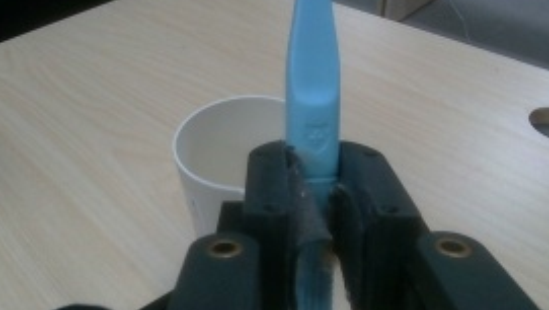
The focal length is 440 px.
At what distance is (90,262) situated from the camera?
0.925ft

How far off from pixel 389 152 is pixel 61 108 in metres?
0.30

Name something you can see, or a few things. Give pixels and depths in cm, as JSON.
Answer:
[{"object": "toothbrush", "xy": [312, 78], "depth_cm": 9.4}, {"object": "mug", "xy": [221, 148], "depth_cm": 25.6}]

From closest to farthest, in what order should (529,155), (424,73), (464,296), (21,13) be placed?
(464,296), (529,155), (424,73), (21,13)

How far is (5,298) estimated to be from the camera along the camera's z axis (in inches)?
10.43

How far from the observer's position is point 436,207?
12.06 inches

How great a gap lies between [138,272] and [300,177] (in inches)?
8.48

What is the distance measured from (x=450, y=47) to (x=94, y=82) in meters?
0.37

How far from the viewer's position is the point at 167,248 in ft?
0.94

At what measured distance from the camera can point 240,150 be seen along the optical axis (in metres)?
0.26

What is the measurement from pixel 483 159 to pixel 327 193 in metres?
0.28

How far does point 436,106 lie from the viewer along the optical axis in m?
0.39

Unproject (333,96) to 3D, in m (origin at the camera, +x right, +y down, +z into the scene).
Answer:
(0.013, -0.013, 0.095)

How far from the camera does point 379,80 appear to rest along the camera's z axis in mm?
422

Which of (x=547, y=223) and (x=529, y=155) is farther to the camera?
(x=529, y=155)

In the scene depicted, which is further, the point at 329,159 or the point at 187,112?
the point at 187,112

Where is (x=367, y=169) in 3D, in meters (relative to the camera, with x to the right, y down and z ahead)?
(0.019, 0.003, 0.091)

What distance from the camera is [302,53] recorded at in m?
0.09
